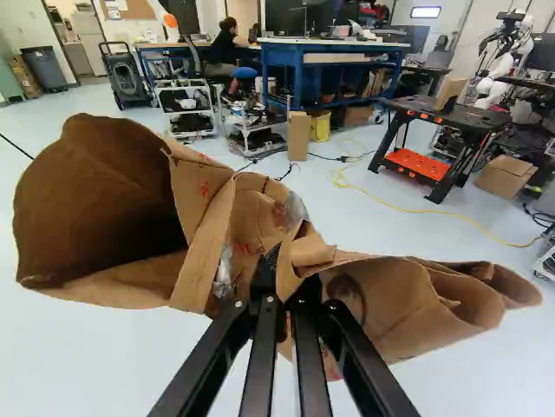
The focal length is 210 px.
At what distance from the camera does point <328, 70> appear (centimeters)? 224.3 cm, roughly.
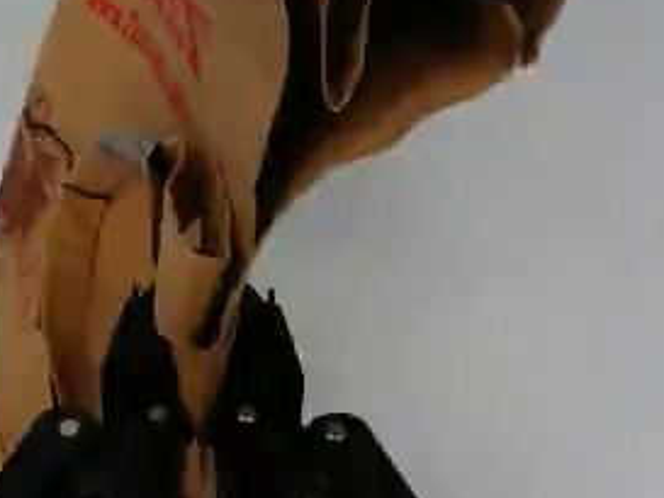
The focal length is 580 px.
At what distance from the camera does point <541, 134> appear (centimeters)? 57.5 cm, roughly.
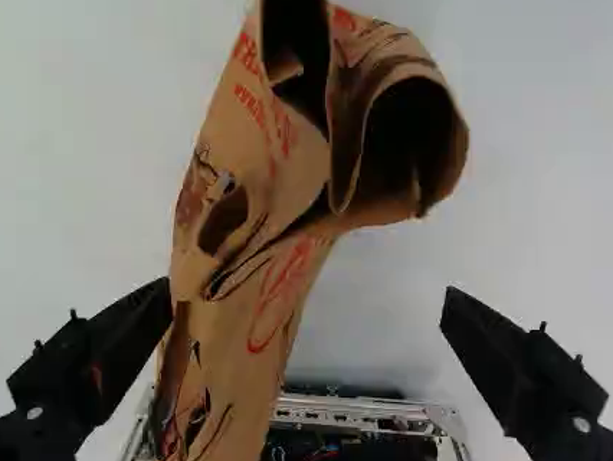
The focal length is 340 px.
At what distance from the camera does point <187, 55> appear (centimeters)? 34.2 cm, roughly.
